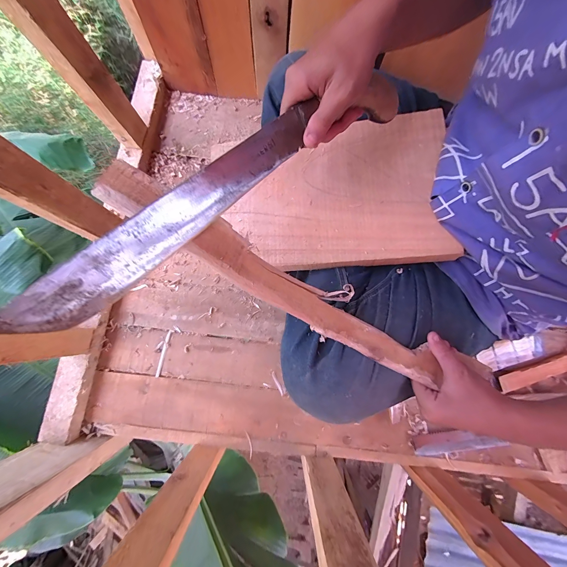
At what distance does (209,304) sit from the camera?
0.542m

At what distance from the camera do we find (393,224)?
1.163ft

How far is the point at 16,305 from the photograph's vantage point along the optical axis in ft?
0.636

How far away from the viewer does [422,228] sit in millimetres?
347

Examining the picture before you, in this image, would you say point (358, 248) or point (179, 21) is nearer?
point (358, 248)

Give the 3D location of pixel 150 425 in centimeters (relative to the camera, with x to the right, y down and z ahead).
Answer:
(-23.9, 25.5, 50.1)

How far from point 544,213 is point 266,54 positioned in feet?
1.730

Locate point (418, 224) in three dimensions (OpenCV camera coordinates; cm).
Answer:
(16.9, -7.3, 34.8)

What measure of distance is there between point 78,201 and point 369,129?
1.428 feet

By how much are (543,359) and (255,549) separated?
0.800 m

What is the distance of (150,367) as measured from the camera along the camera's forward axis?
0.520 metres

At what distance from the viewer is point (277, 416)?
1.692ft

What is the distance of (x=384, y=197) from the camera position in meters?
0.363

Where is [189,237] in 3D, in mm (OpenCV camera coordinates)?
(-84, -41, 248)

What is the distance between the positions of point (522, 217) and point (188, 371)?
52.4 centimetres

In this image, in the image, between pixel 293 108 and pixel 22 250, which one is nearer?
pixel 293 108

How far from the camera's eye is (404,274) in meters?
0.365

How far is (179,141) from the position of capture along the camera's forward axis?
592 mm

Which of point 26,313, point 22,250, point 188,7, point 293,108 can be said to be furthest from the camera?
point 22,250

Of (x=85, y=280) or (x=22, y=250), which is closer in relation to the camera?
(x=85, y=280)

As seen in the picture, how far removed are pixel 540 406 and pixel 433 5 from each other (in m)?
0.418

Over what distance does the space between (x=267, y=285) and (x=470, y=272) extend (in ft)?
0.920

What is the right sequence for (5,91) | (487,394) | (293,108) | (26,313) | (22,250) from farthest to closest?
1. (5,91)
2. (22,250)
3. (487,394)
4. (293,108)
5. (26,313)
